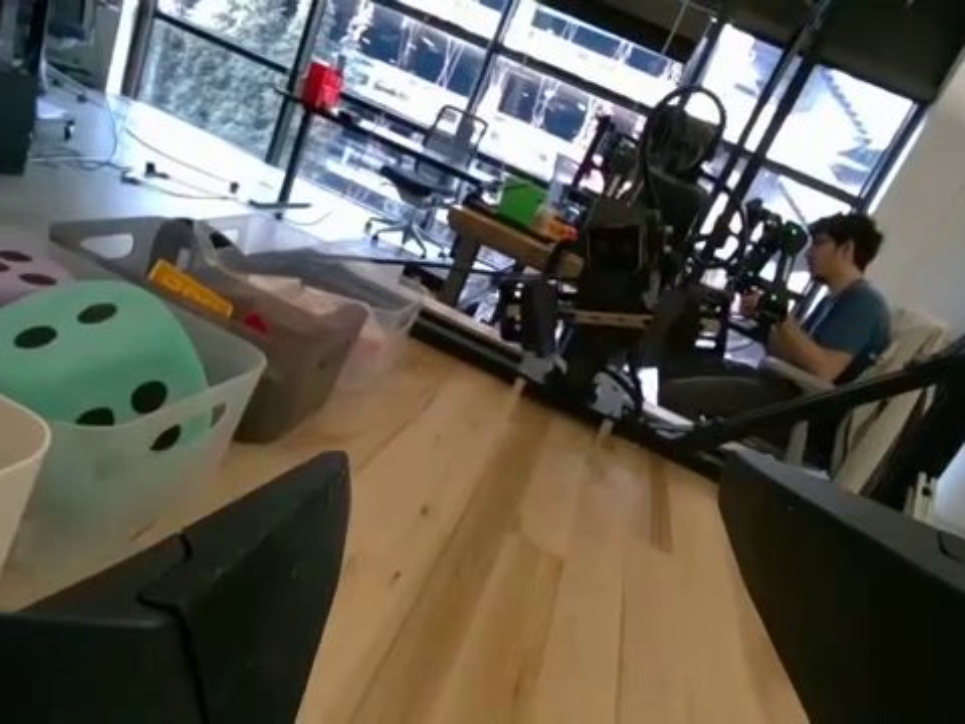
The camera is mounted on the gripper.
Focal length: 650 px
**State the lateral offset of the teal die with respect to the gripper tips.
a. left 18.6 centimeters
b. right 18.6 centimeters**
a

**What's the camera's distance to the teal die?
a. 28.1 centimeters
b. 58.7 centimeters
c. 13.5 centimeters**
a

